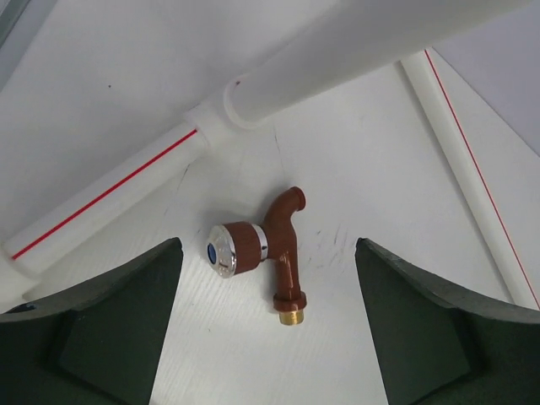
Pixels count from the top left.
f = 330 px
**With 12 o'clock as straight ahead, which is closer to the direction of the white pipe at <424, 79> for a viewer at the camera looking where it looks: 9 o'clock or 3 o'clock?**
3 o'clock

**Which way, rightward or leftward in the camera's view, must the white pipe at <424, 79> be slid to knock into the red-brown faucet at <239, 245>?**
leftward

